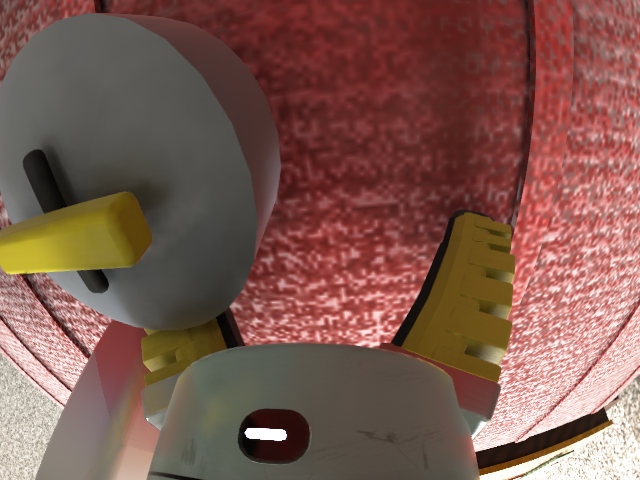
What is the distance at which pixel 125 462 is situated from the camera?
0.098m

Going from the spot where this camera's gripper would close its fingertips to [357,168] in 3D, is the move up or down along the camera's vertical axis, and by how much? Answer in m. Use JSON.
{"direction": "up", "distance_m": 0.035}

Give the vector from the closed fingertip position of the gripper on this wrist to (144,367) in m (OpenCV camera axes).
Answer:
(-0.101, 0.064, 0.020)

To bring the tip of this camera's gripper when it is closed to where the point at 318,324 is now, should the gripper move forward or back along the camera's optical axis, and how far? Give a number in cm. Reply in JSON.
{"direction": "forward", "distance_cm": 4.7}

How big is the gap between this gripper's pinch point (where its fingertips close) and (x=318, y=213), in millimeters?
20

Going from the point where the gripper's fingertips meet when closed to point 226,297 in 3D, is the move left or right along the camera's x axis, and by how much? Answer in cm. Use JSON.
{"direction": "left", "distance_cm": 2.2}

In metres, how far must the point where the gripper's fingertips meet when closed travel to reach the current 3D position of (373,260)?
0.030

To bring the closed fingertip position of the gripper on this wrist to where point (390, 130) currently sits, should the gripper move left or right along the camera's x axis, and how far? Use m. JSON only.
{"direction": "right", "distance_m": 0.024}

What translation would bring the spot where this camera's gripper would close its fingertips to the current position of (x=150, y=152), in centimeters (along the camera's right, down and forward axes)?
(-2.8, -2.2, -7.8)

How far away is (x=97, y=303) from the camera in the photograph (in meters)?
0.063

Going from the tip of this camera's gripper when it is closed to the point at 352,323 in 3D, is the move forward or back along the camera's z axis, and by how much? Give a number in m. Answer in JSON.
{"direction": "forward", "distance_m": 0.045}

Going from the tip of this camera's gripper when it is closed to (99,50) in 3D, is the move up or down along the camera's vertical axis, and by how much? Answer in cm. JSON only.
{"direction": "up", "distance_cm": 3.8}

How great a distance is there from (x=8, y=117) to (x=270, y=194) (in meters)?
0.064

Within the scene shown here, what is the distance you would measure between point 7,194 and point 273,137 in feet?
0.233

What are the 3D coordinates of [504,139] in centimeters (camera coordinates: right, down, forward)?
(7.4, -4.0, 9.9)

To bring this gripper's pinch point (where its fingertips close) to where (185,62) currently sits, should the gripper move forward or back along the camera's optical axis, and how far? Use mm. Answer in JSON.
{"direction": "back", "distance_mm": 82}

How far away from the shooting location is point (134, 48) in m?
0.033

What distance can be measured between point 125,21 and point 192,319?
0.209 feet

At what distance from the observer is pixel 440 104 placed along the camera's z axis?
95 millimetres

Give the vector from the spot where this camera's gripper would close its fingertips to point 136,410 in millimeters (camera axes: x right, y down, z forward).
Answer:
(-99, 82, 2)
